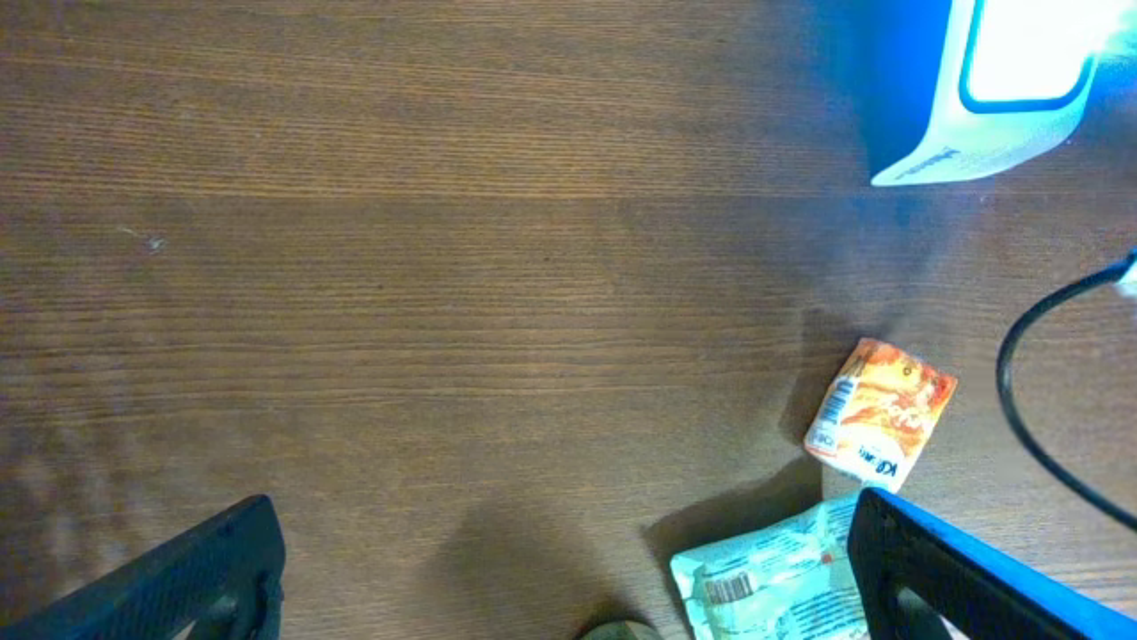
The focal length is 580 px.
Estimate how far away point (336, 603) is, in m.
0.295
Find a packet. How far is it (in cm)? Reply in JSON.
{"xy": [890, 393], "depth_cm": 32.0}
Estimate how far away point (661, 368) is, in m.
0.323
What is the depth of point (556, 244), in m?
0.311
